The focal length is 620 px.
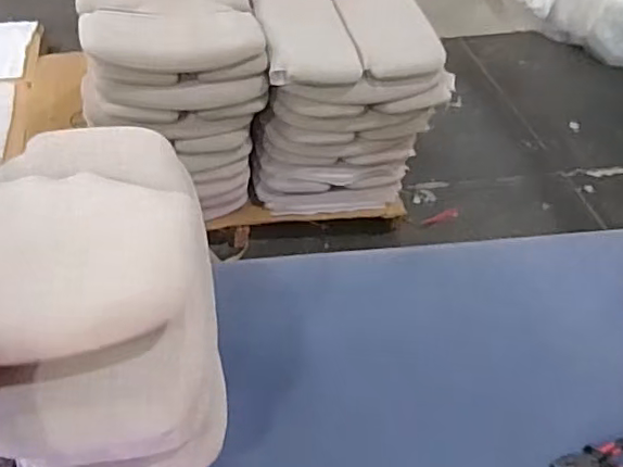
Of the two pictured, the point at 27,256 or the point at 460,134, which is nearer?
the point at 27,256

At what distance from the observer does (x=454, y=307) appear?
3.115 ft

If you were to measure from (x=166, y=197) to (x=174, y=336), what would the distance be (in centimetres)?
14.6

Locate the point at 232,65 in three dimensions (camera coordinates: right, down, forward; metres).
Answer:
(-0.200, -0.422, 1.535)

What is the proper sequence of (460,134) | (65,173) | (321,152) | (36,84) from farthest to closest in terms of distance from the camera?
(460,134) → (36,84) → (321,152) → (65,173)

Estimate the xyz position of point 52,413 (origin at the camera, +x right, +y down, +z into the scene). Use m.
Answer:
(-0.233, 0.162, 0.534)

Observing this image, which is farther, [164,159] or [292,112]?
[292,112]

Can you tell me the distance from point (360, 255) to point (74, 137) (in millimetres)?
472

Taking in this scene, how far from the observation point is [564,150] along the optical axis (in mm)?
2497

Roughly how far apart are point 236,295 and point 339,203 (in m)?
1.061

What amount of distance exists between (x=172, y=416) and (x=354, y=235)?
4.911 feet

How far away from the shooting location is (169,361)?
0.594 meters

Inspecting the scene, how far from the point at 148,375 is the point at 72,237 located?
0.505ft

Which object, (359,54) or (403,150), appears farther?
(403,150)

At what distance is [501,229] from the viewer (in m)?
2.247

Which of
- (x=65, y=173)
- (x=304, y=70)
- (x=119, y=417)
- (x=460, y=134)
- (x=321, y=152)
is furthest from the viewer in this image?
(x=460, y=134)

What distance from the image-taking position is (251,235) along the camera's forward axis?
197.1 centimetres

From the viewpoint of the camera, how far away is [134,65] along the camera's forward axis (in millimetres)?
1463

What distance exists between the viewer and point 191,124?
1616 mm

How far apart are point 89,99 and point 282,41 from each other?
0.545 meters

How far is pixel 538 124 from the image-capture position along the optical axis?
258.1cm

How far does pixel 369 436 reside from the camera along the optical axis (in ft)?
2.620

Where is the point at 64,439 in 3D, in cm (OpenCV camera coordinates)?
(-21.8, 18.2, 52.6)
